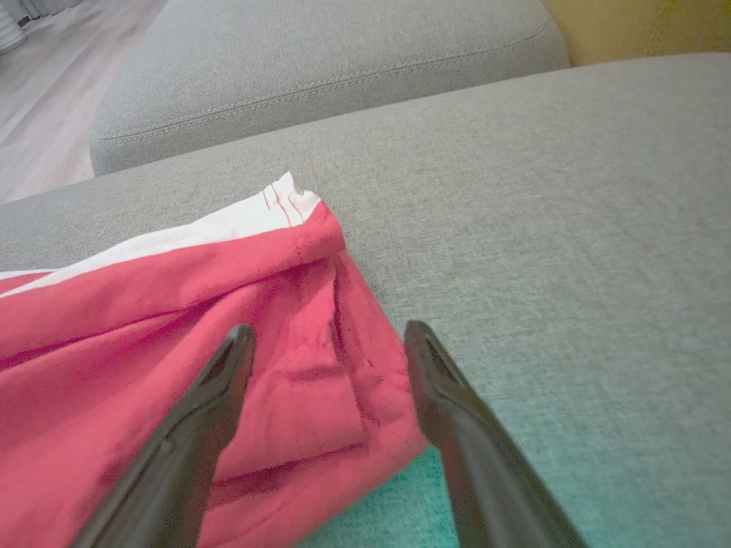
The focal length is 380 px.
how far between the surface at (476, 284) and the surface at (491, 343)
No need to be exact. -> 1 inch
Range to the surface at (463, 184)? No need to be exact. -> 7 inches
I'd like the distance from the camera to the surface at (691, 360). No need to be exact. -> 5 inches
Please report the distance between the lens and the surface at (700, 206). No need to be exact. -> 7 inches
